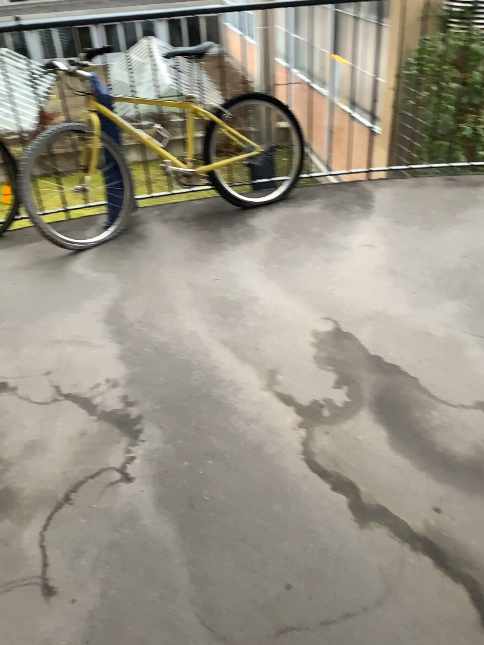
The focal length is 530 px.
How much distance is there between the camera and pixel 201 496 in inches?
62.0

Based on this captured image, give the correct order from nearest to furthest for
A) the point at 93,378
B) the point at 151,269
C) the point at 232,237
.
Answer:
the point at 93,378
the point at 151,269
the point at 232,237

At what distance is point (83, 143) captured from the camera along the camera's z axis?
272 centimetres

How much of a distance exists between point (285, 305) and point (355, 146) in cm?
144

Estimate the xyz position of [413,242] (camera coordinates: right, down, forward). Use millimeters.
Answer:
(891, -381, 2762)

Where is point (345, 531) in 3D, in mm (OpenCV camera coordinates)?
(285, 591, 1461)

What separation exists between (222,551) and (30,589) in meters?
0.50

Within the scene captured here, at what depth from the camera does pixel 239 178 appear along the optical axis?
10.3ft

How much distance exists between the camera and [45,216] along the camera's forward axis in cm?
269

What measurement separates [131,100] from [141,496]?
212 centimetres

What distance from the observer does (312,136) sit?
3.21 m

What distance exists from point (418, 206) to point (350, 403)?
1683mm

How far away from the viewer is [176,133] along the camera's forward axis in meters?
2.95

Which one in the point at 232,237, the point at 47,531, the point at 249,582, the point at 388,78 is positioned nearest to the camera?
the point at 249,582

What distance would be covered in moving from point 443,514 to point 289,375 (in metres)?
0.71

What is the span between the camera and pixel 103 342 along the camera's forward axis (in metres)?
2.21

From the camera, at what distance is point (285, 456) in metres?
1.68

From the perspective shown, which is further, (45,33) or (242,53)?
(242,53)

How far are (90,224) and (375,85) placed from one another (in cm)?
183

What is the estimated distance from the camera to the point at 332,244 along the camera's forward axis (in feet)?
9.14

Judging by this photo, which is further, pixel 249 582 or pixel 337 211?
pixel 337 211

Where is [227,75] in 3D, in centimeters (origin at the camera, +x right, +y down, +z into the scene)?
(-8, -133, 296)

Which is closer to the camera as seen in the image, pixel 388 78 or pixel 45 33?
pixel 45 33
